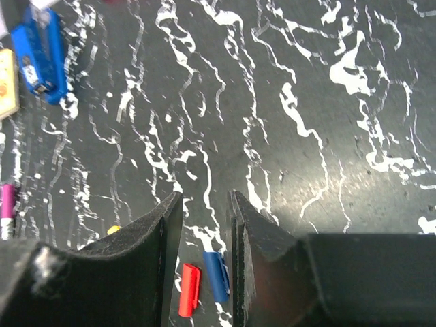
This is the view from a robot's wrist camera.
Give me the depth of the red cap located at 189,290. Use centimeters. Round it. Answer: about 23cm
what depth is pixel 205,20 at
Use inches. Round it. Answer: about 11in
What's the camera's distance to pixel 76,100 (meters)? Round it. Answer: about 0.33m
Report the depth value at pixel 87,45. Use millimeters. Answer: about 345mm
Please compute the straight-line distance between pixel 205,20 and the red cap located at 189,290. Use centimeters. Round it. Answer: about 27cm
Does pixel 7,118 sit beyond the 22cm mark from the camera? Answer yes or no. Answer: yes
